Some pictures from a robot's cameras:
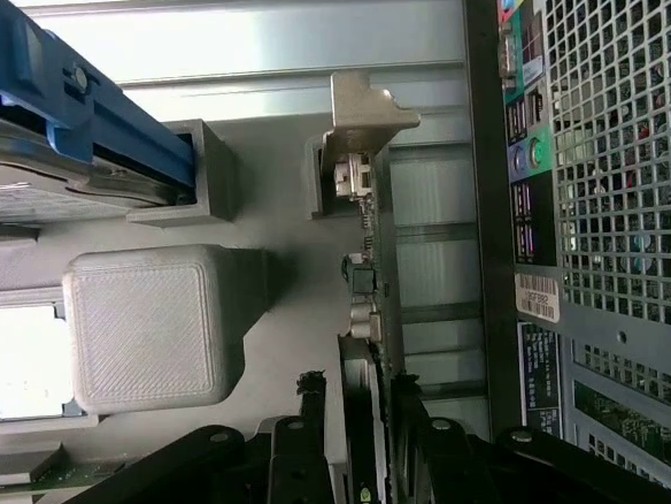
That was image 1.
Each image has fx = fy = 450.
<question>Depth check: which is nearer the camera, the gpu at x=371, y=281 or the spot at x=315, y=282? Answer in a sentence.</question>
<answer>Weighing the gpu at x=371, y=281 against the spot at x=315, y=282 for camera distance, the nearer is the gpu at x=371, y=281.</answer>
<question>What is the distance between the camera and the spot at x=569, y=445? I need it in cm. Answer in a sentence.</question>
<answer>Measured from the camera, the spot at x=569, y=445 is 10 centimeters away.</answer>
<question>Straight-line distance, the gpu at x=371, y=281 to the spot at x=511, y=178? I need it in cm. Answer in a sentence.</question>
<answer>The gpu at x=371, y=281 and the spot at x=511, y=178 sit about 9 centimeters from each other.</answer>
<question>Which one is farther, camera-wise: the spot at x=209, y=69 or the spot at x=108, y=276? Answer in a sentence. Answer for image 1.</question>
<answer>Out of the spot at x=209, y=69 and the spot at x=108, y=276, the one further from the camera is the spot at x=209, y=69.</answer>
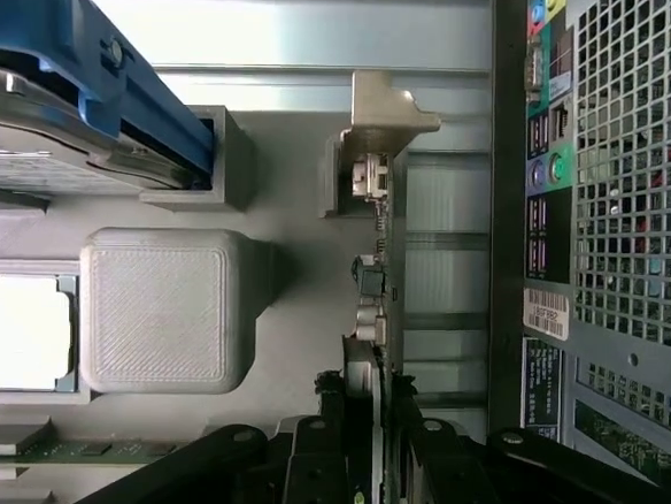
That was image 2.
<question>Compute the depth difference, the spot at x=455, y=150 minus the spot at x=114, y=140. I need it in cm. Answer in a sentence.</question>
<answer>Measured from the camera, the spot at x=455, y=150 sits behind the spot at x=114, y=140 by 11 centimeters.</answer>
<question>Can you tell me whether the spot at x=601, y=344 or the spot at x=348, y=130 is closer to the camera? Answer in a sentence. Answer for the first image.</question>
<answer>In the comparison between the spot at x=601, y=344 and the spot at x=348, y=130, the closer to the camera is the spot at x=348, y=130.</answer>
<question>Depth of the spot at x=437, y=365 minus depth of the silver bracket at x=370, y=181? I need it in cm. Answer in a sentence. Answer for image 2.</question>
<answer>The spot at x=437, y=365 is more remote from the camera than the silver bracket at x=370, y=181 by 8 centimeters.</answer>
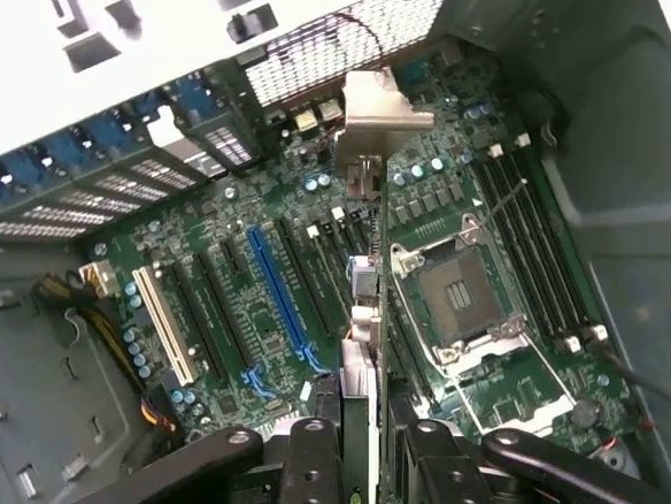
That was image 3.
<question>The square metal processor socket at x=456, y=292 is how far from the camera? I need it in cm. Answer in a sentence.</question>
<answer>The range from the camera to the square metal processor socket at x=456, y=292 is 32 centimeters.</answer>
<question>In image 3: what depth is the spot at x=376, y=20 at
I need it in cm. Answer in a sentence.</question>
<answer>In camera coordinates, the spot at x=376, y=20 has a depth of 23 centimeters.</answer>
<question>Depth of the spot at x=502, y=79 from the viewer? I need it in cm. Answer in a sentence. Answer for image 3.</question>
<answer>From where the picture was taken, the spot at x=502, y=79 is about 32 centimeters away.</answer>
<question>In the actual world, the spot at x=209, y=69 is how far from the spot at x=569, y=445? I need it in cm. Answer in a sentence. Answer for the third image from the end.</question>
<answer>The direct distance between the spot at x=209, y=69 and the spot at x=569, y=445 works out to 21 centimeters.</answer>
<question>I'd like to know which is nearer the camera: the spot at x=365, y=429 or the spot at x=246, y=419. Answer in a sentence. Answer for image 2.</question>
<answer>Depth-wise, of the spot at x=365, y=429 and the spot at x=246, y=419, the nearer is the spot at x=365, y=429.</answer>
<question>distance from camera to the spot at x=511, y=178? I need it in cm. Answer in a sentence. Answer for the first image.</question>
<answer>The estimated depth of the spot at x=511, y=178 from the camera is 20 centimeters.</answer>
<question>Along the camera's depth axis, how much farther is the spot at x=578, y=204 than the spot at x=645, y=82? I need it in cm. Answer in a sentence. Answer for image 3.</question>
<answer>How much farther the spot at x=578, y=204 is than the spot at x=645, y=82 from the camera: 10 centimeters.</answer>
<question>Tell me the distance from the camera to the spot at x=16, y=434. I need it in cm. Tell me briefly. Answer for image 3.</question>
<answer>The spot at x=16, y=434 is at a depth of 21 centimeters.</answer>
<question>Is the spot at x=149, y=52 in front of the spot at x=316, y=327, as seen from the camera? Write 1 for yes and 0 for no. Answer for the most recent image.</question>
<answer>1</answer>
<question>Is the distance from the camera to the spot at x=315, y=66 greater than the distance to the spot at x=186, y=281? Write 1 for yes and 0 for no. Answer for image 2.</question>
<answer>1</answer>
